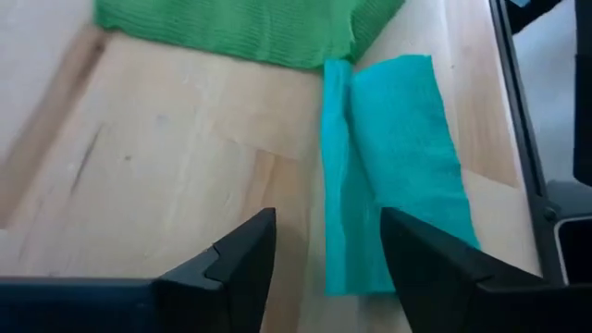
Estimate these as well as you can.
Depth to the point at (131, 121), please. 4.1 inches
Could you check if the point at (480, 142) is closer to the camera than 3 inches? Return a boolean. False
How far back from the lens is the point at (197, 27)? 5.0 inches
